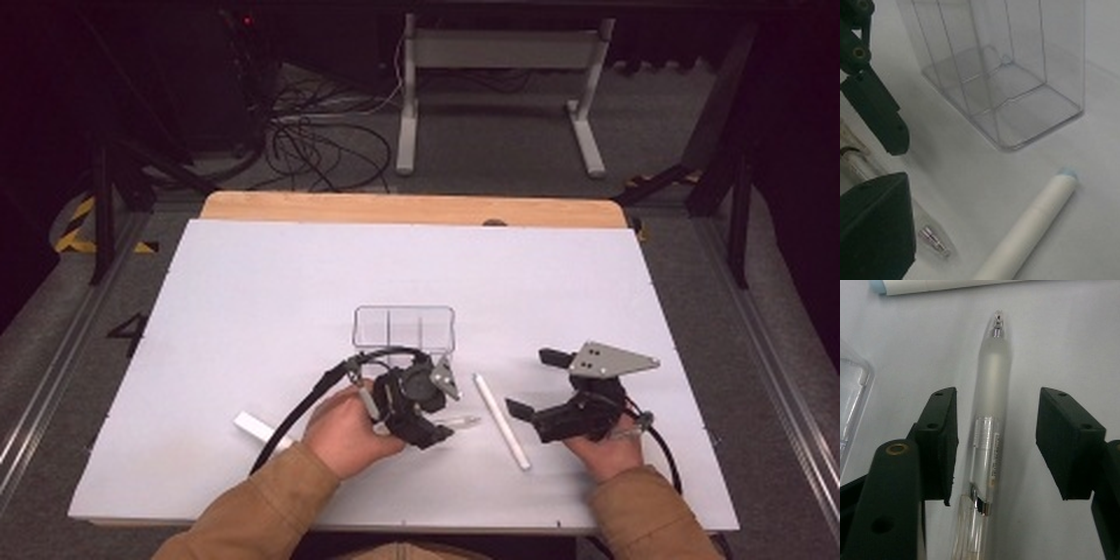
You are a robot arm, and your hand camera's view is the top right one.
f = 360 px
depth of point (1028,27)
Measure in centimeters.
16.3
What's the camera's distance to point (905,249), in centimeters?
8.3
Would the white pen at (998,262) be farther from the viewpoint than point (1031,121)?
no
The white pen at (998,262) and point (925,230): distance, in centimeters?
4.4
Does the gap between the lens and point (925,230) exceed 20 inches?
no
